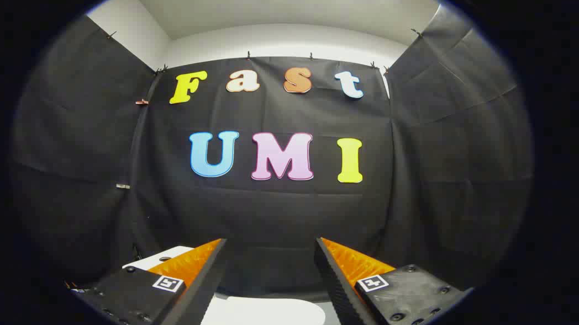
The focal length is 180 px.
- How far do you reckon the point at (369, 103) is from the point at (354, 172)? Measure in cm. Leave out the unit.
= 67.9
- Find the difference in distance from the camera, the point at (276, 31) versus the point at (220, 115). Measure in cm. Leave out the unit.
= 33.5
- When you look at this picture and think about how far things are from the camera, which would you say is nearer, the point at (265, 152) or the point at (369, 103)?
= point at (265, 152)
- How far is the point at (265, 152) to the point at (163, 122)? Measure in cm. Leave out the unit.
= 88.0
- What is the depth value of the point at (163, 122)? Measure in cm. Leave out the unit.
= 114.3
- dist the point at (220, 115) to the point at (396, 203)? Measure in cm. Leave out the unit.
= 140.7
- How far is the point at (354, 172) from where the picture was taken? Measure in cm. Leave out the unit.
= 111.9
- From the camera, how far is the point at (396, 203)? Measure in cm. Leave out the unit.
= 102.9
